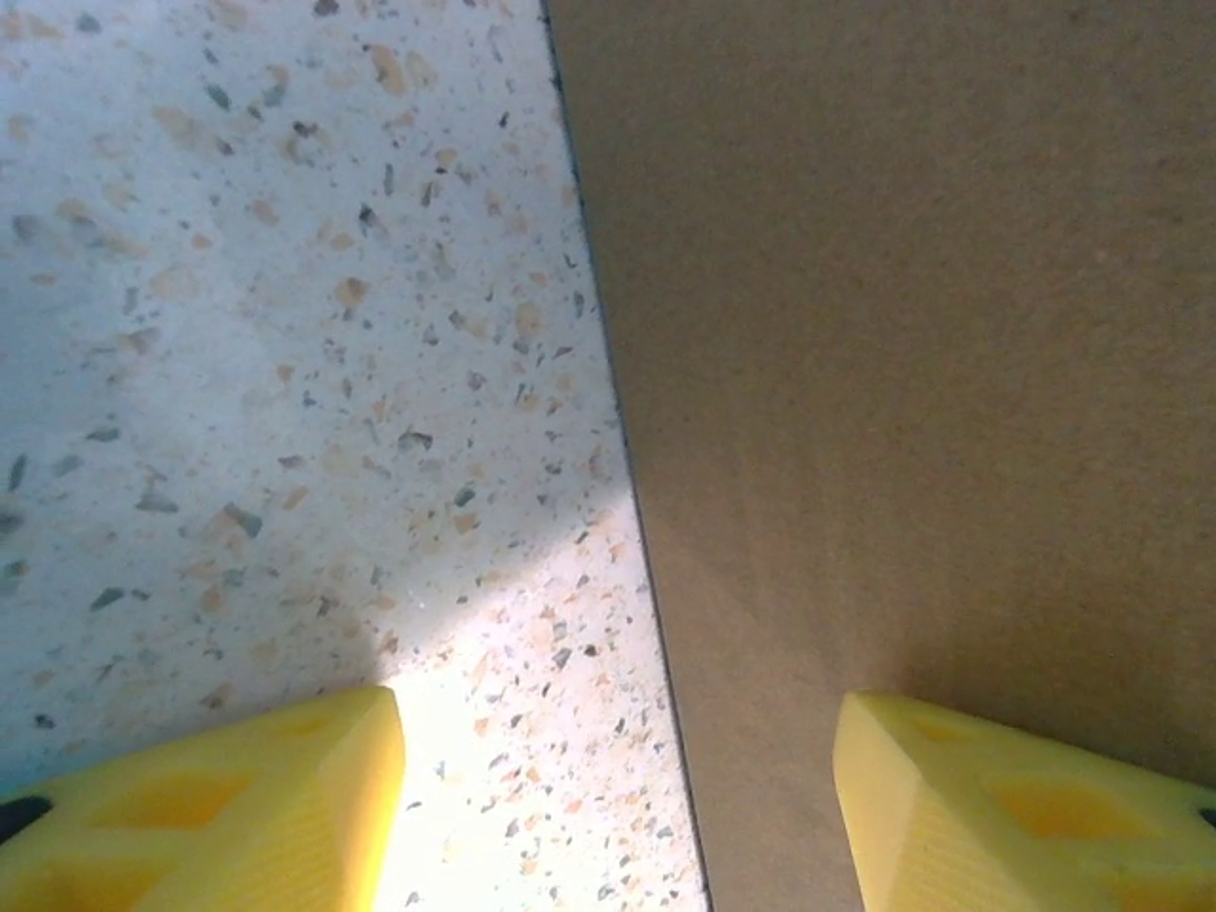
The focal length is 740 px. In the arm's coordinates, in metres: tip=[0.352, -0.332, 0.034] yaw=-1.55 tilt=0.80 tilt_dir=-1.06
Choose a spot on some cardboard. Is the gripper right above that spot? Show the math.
Cardboard: pixel (905, 238)
Going straight down, the gripper lands at: (529, 677)
Error right in the picture: about 0.012 m
Error up in the picture: about 0.057 m
Picture right, in the arm's axes = (cos(yaw), sin(yaw)) = (cos(-1.55), sin(-1.55)) = (0.021, -1.000)
Picture up, in the arm's axes = (-sin(yaw), cos(yaw)) = (1.000, 0.021)
Move = error right * picture right + error up * picture up = 0.012 * (0.021, -1.000) + 0.057 * (1.000, 0.021) = (0.057, -0.011) m
New position = tip + move = (0.352, -0.332) + (0.057, -0.011) = (0.409, -0.343) m
Distance to move = sqrt(0.057^2 + (-0.011)^2) = 0.058 m
Lined up (within 0.02 m)? 0.058 >= 0.02, so no
